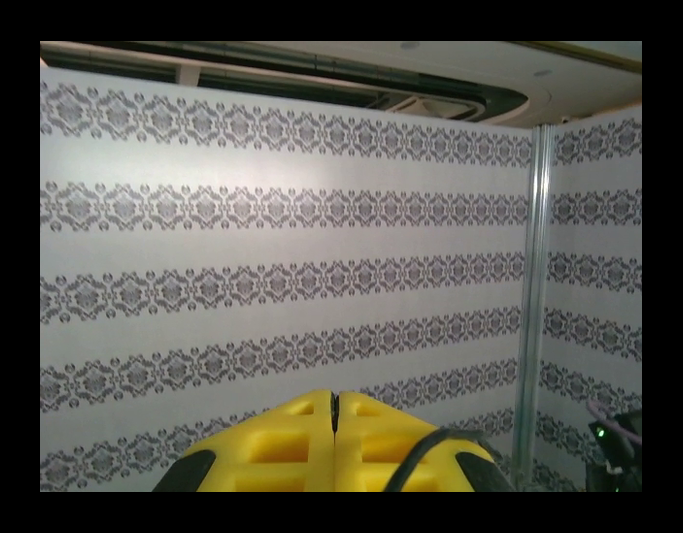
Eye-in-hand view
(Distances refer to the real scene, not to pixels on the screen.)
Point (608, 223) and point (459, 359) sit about 0.423 m from each other.
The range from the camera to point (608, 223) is 0.792 m.
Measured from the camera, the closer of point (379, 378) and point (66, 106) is point (66, 106).
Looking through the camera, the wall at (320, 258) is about 0.722 m away.
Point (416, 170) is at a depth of 0.792 m.
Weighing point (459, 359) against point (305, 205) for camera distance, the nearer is point (305, 205).
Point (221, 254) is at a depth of 0.642 m.
